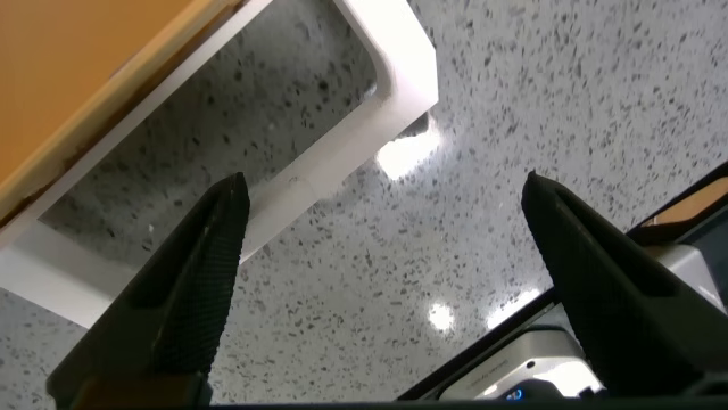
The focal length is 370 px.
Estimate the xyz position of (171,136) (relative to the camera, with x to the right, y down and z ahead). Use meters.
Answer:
(-0.070, -0.026, 0.138)

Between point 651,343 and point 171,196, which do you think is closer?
point 651,343

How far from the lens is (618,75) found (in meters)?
0.168

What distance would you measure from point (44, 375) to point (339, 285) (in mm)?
143

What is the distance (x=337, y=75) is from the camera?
0.142 meters

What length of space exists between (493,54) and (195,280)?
140 millimetres

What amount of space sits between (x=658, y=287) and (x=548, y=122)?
111 millimetres

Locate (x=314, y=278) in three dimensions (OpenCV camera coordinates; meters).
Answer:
(-0.021, 0.037, 0.180)

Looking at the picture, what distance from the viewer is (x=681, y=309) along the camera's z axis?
0.071 m

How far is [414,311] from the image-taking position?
0.669 feet

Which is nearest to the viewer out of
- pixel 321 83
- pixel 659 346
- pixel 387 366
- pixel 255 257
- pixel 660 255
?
pixel 659 346

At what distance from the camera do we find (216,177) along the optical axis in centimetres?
14.8

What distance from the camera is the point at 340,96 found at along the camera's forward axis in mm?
145

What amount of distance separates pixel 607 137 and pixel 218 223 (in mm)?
187

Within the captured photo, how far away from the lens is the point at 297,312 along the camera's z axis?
187 mm

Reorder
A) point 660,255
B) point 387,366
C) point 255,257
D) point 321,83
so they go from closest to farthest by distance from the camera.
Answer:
point 321,83 < point 255,257 < point 387,366 < point 660,255

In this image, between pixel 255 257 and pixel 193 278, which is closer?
pixel 193 278

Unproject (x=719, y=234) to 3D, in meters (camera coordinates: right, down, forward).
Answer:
(0.267, 0.022, 0.268)

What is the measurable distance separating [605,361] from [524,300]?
147 millimetres

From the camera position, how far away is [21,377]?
0.168 m

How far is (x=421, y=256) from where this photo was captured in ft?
0.618

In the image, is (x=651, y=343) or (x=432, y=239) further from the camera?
(x=432, y=239)
